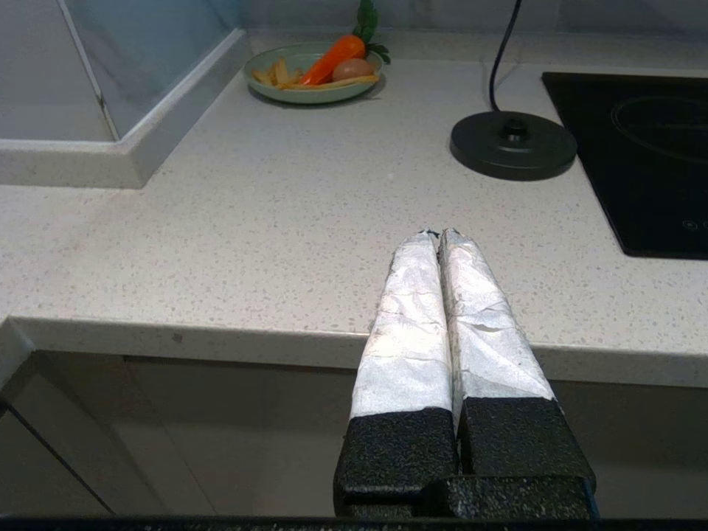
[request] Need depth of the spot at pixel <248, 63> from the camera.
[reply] 70.2 centimeters
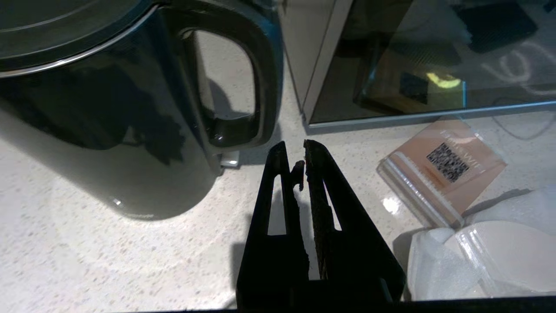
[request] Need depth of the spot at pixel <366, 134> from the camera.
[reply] 36.1 centimeters
